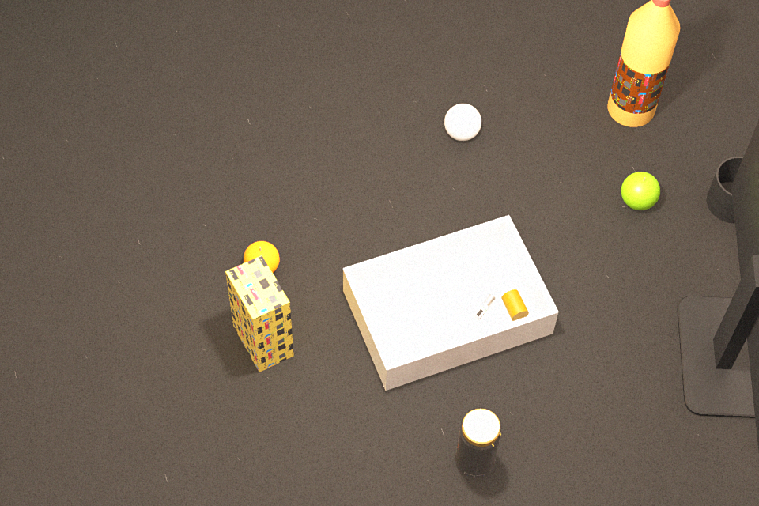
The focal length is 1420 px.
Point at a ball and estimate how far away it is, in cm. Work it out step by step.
Pixel: (462, 122)
Edge pixels: (444, 122), (481, 122)
Size in the image = 481 - 444 = 37 px
Actual size ≈ 6.5 cm
Distance from the camera = focal length × actual size / size in the image = 1420 × 6.5 / 37 = 249.5 cm
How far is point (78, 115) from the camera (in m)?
2.586
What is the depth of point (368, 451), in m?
2.253
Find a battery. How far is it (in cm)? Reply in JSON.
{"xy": [484, 307], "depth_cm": 237.3}
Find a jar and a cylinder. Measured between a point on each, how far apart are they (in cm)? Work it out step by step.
Jar: at (477, 443), depth ≈ 212.1 cm
Cylinder: at (515, 304), depth ≈ 235.7 cm
Gap across the image ≈ 21.3 cm
Depth gap = 235.7 - 212.1 = 23.6 cm
Distance = √(gap across the image² + depth gap²) = √(21.3² + 23.6²) = 31.8 cm
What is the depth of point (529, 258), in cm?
235.7
